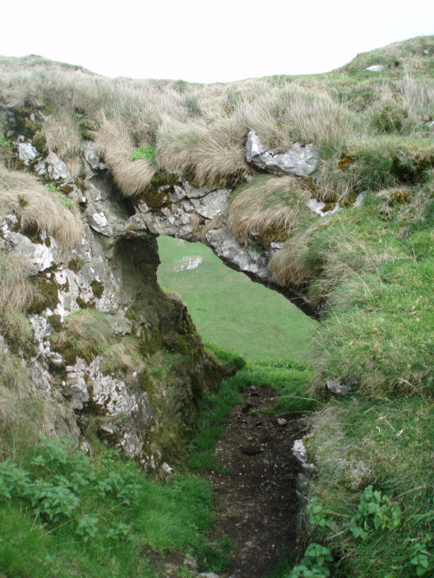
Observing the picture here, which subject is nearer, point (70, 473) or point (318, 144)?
point (70, 473)

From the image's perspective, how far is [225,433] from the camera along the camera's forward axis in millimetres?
8453

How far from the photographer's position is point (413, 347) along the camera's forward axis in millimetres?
4020

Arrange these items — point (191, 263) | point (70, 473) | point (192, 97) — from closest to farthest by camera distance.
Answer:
point (70, 473)
point (192, 97)
point (191, 263)

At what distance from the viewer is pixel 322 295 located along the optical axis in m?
5.55

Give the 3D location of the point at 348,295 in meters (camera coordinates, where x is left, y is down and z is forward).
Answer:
(-1.51, 0.08, 5.05)

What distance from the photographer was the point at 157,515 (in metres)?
4.96

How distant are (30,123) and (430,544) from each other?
801 centimetres

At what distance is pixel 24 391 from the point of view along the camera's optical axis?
4852 millimetres

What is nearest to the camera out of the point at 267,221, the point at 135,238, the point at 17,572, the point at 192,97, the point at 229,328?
the point at 17,572

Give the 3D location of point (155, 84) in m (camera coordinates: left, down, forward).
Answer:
(1.67, -5.58, 12.00)

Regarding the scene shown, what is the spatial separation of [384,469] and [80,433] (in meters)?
3.73

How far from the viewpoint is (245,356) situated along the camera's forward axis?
53.6 feet

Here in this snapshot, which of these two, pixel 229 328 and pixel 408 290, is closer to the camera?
pixel 408 290

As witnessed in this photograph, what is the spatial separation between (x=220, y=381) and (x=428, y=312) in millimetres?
7189

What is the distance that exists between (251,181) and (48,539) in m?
5.66

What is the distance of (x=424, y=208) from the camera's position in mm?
5832

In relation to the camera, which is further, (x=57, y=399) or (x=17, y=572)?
(x=57, y=399)

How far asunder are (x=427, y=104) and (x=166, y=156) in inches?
186

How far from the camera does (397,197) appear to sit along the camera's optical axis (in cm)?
615

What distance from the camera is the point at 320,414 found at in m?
4.44

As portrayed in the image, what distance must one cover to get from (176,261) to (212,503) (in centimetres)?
1975

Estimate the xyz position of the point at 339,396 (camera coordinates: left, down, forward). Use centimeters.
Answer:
(-122, 107, 435)
